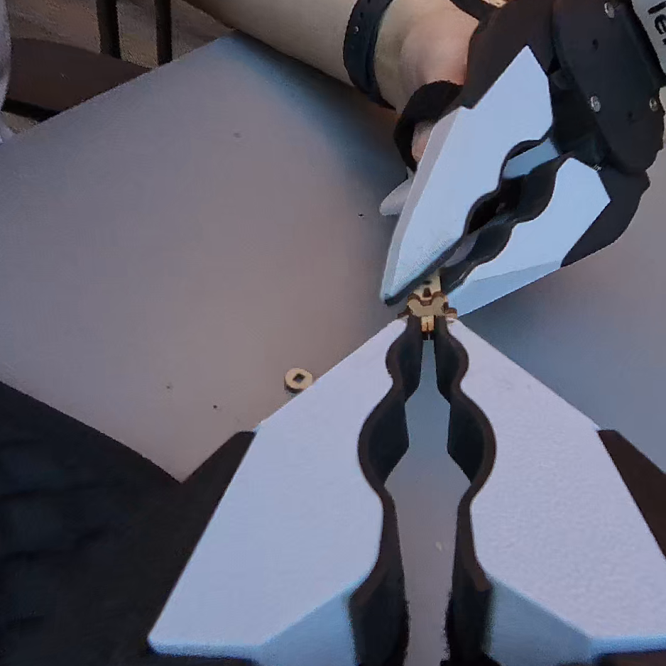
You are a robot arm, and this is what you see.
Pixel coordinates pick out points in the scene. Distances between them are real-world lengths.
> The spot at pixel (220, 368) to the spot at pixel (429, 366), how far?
7.7 centimeters.
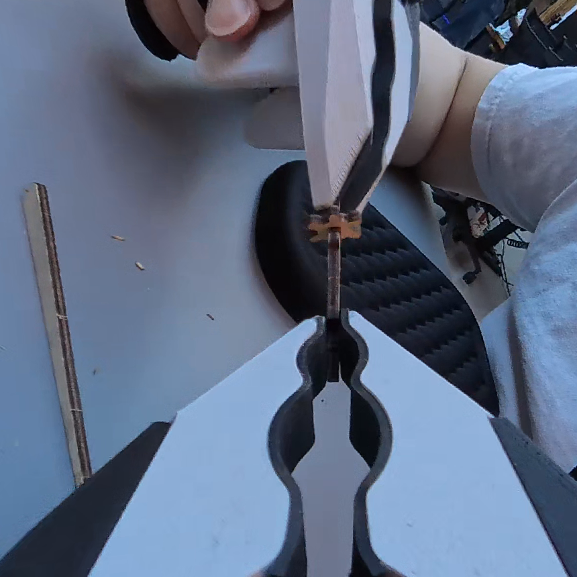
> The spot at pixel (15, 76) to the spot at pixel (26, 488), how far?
14.7 centimeters.
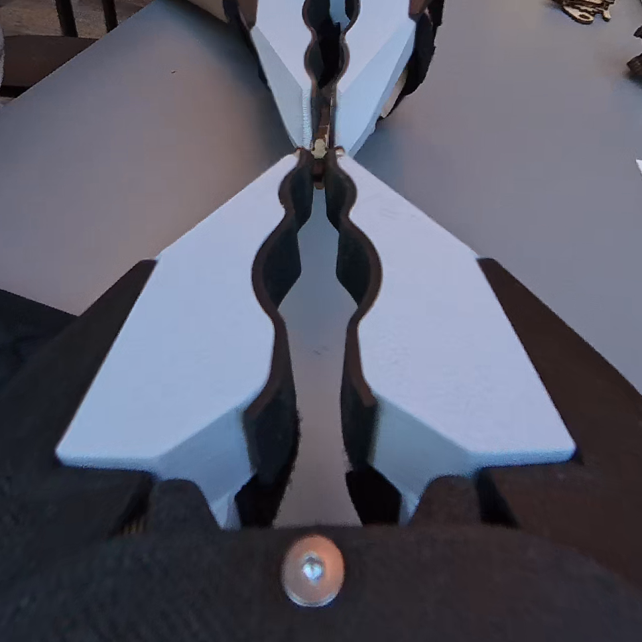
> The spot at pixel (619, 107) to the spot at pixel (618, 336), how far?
19.9 centimeters.
